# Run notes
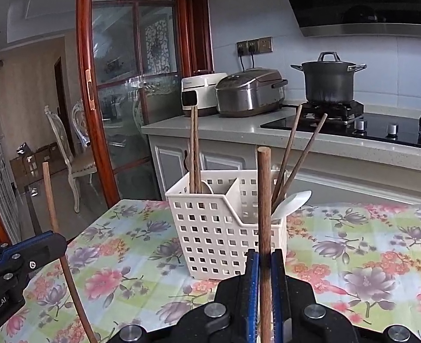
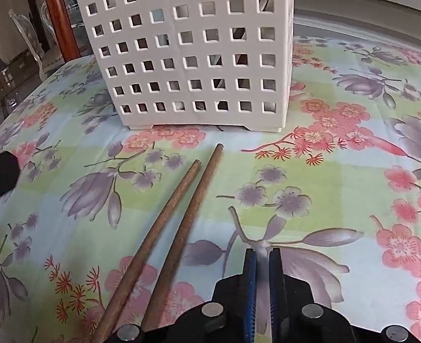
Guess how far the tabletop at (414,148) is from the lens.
about 6.4 inches
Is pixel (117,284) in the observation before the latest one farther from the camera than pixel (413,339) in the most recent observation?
yes
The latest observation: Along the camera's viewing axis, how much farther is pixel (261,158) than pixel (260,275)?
about 2.2 inches
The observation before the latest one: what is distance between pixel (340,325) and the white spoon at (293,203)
about 10.2 inches
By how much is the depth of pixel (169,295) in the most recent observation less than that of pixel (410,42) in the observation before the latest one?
27.3 inches
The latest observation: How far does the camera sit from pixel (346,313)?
about 3.9 inches
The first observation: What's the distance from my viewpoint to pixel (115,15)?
about 52.7 inches
